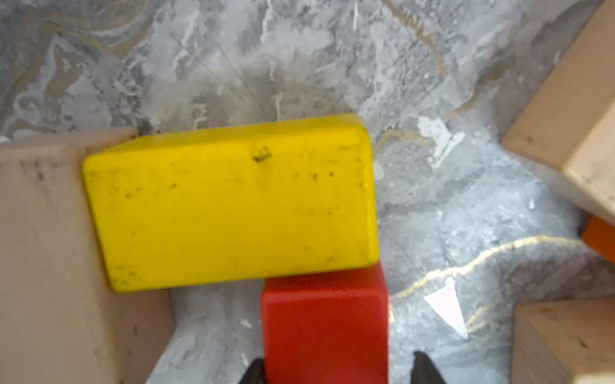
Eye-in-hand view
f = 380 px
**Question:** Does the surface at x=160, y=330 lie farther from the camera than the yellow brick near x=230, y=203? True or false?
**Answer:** True

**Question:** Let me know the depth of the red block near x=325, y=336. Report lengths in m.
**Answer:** About 0.084 m

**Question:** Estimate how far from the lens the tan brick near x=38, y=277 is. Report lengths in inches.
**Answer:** About 3.3 in

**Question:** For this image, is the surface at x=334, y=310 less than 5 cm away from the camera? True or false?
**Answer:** False

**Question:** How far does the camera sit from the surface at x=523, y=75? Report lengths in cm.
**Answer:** About 9.2 cm

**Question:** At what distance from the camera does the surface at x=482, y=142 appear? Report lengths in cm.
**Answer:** About 9.8 cm

